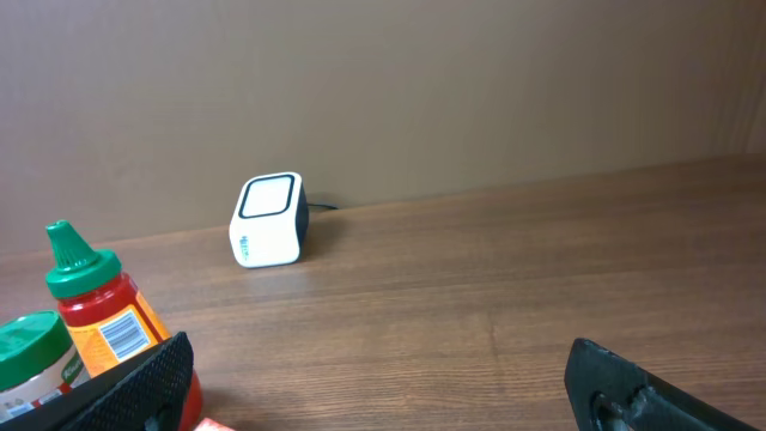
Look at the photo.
As pictured, is the bottle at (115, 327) to the right or the left of the gripper fingers?
Left
Looking at the picture, is the jar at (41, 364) to the right or to the left of the fingertips?
Left
Should the gripper go up or down in the frame to approach the jar?
Down
